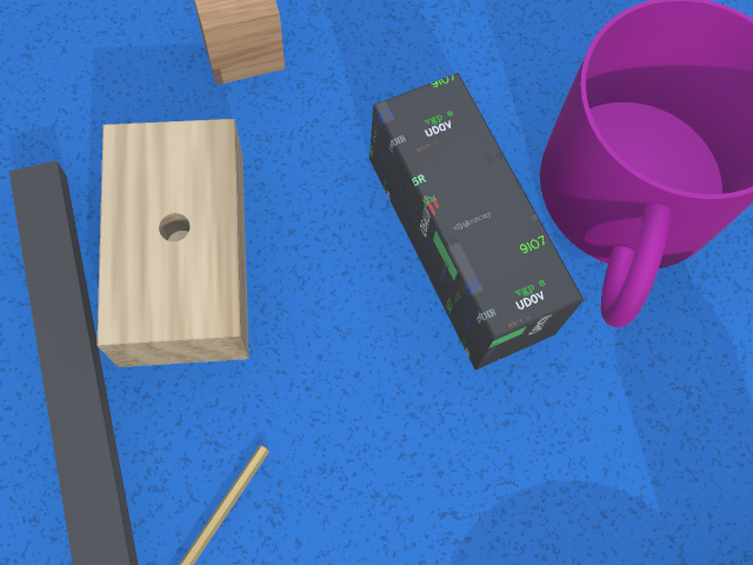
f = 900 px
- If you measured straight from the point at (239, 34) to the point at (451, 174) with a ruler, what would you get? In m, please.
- 0.115 meters
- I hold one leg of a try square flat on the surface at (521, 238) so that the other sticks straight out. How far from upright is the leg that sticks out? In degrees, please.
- 0°
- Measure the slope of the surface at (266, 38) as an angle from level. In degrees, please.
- 90°
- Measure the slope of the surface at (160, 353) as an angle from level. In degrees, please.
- 90°
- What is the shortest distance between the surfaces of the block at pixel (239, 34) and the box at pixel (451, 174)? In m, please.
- 0.061 meters
